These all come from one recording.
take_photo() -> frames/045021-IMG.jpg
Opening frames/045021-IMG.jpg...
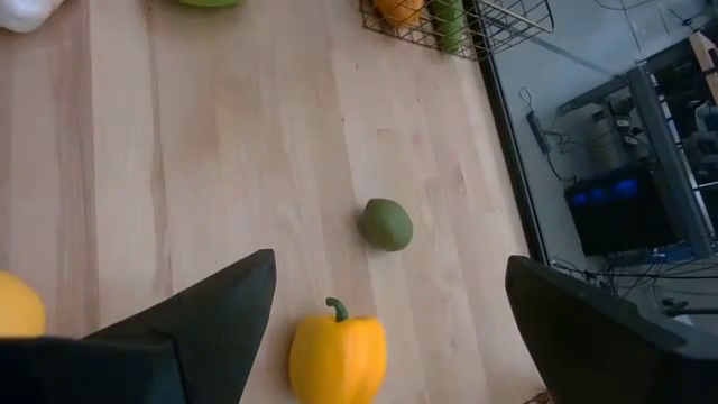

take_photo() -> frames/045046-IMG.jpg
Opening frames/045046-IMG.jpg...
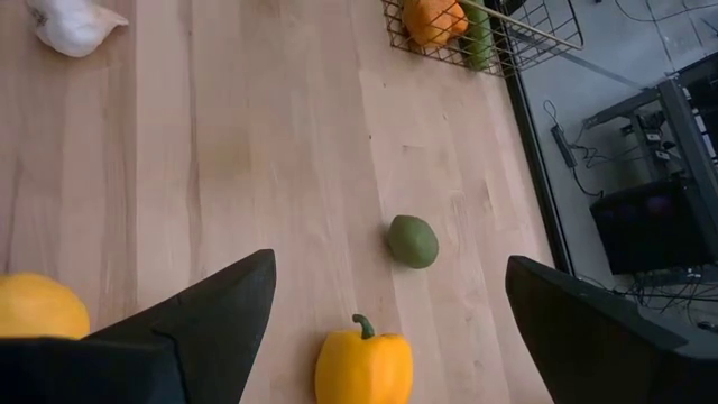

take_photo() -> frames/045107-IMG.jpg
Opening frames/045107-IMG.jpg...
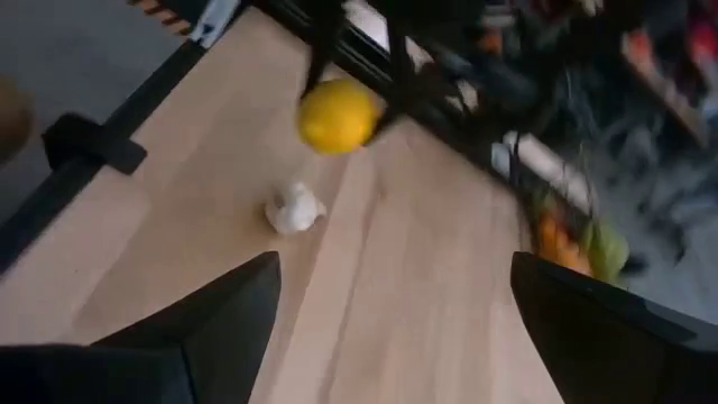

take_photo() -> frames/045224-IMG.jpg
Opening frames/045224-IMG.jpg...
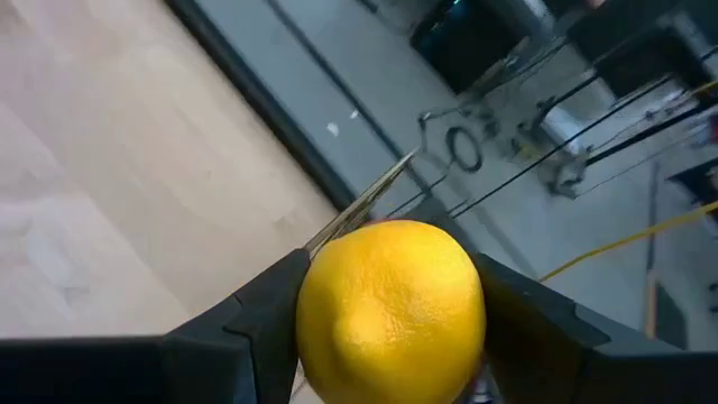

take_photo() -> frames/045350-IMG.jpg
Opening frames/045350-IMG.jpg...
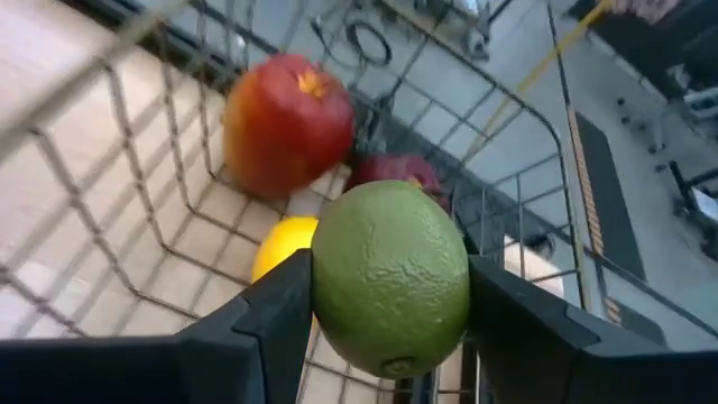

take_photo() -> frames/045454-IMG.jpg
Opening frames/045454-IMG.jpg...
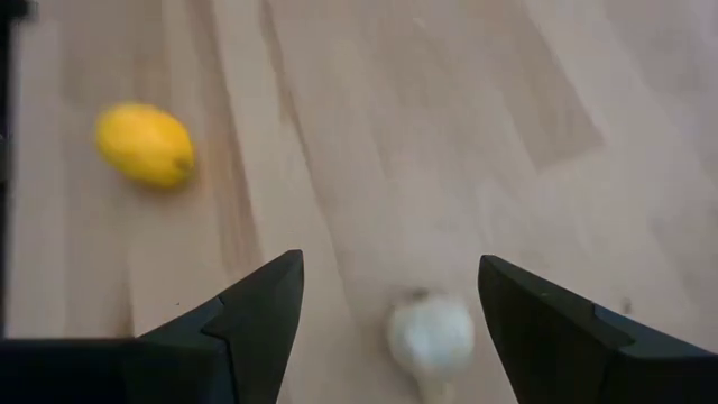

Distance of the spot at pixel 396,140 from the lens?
0.25 m
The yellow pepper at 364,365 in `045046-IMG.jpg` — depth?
0.28 m
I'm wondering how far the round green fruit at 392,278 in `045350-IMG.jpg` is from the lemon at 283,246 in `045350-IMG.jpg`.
0.11 m
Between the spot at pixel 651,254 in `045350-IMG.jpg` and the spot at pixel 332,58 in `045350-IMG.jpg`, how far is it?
2.56 m
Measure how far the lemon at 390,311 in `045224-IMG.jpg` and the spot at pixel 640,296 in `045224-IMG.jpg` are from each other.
3.43 m
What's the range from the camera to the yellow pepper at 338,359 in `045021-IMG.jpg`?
0.27 m
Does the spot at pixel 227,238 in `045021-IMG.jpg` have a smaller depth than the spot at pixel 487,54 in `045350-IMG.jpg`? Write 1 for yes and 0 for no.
1
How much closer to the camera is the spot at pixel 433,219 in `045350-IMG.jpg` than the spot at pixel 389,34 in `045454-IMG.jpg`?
0.18 m
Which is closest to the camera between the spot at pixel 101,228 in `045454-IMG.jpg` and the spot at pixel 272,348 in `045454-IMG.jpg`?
The spot at pixel 272,348 in `045454-IMG.jpg`
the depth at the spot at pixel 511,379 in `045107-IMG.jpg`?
0.42 m
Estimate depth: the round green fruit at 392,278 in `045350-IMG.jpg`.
0.09 m
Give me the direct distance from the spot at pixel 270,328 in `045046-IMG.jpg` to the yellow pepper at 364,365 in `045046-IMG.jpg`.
0.09 m
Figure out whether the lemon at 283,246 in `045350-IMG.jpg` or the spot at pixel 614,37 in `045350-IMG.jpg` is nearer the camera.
The lemon at 283,246 in `045350-IMG.jpg`
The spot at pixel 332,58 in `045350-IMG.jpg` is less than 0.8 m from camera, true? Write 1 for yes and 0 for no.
0
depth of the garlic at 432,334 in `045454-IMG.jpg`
0.17 m
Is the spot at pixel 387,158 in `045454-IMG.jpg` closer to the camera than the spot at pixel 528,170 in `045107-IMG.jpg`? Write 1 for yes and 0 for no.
1
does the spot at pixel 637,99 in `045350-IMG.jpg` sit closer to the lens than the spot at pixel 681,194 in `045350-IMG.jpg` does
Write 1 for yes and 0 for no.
0
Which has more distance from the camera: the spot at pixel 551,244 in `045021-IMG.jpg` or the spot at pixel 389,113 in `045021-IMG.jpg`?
The spot at pixel 551,244 in `045021-IMG.jpg`
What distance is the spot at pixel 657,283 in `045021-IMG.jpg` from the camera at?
2.67 m
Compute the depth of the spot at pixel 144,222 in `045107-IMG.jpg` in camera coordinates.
0.27 m
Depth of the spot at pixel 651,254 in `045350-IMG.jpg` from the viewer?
2.56 m
